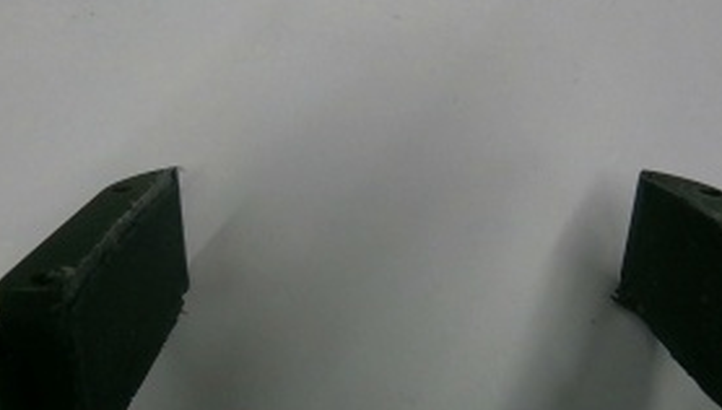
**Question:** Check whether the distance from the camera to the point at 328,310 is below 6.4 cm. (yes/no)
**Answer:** no

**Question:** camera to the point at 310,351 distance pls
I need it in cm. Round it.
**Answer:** Depth: 10 cm.

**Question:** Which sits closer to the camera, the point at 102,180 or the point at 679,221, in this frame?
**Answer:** The point at 679,221 is closer to the camera.

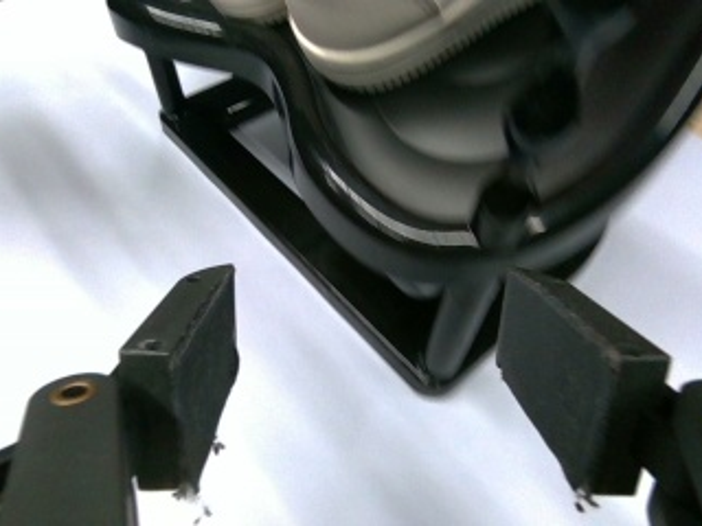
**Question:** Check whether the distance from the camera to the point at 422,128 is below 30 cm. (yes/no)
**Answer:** yes

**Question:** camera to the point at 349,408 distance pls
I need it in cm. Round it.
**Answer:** Depth: 22 cm.

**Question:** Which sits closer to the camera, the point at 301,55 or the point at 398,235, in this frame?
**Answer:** The point at 398,235 is closer to the camera.

